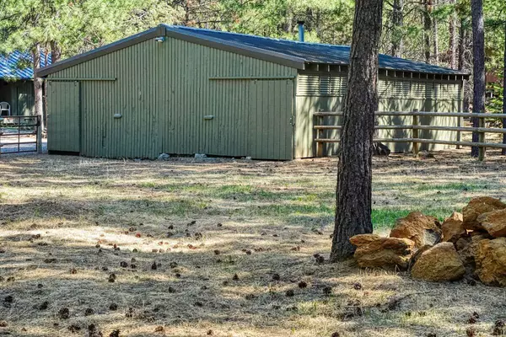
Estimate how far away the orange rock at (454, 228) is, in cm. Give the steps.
Edges: (453, 211), (453, 240)
Physical span ≈ 25.9 cm
Apparent span = 240 − 211 = 29 px
Focal length ≈ 810 px
Distance = focal length × physical span / apparent span = 810 × 25.9 / 29 = 723.4 cm
